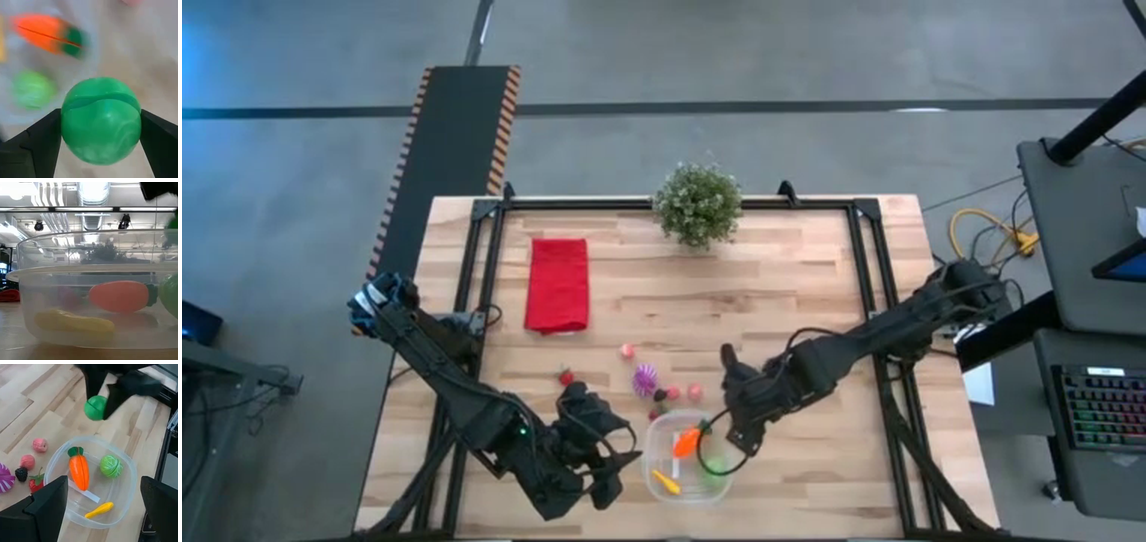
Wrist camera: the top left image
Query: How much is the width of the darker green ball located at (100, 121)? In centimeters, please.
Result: 4.4 cm
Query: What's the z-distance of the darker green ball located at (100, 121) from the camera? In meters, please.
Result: 0.079 m
